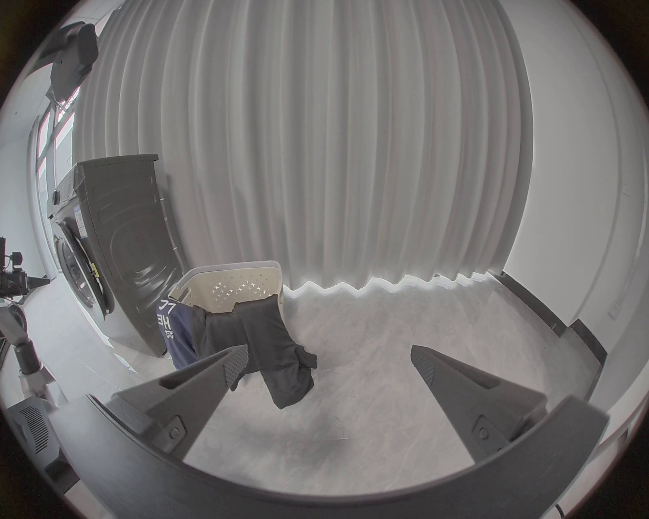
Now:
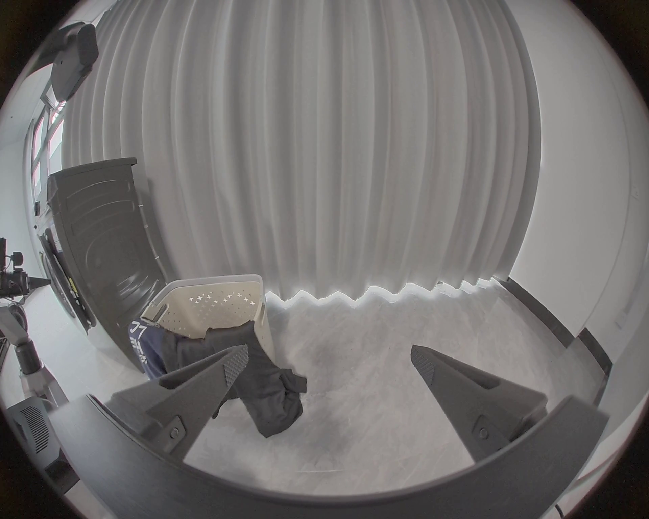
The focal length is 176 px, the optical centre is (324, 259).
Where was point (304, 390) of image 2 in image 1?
[315, 366]
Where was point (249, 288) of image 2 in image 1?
[267, 273]
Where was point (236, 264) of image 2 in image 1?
[248, 256]
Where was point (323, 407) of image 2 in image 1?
[332, 380]
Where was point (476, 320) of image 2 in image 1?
[470, 309]
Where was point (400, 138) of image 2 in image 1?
[399, 143]
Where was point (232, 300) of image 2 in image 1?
[249, 285]
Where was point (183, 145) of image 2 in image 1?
[203, 145]
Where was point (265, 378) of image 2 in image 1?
[283, 350]
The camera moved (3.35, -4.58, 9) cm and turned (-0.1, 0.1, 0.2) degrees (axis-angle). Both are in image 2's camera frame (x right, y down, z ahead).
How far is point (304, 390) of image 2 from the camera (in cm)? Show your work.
Same point in image 1: (315, 366)
Lens distortion: too large to triangulate
Depth by eye ≈ 52.3 cm
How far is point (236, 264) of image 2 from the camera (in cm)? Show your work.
Same point in image 1: (248, 256)
Lens distortion: too large to triangulate
Depth by eye ≈ 89.4 cm
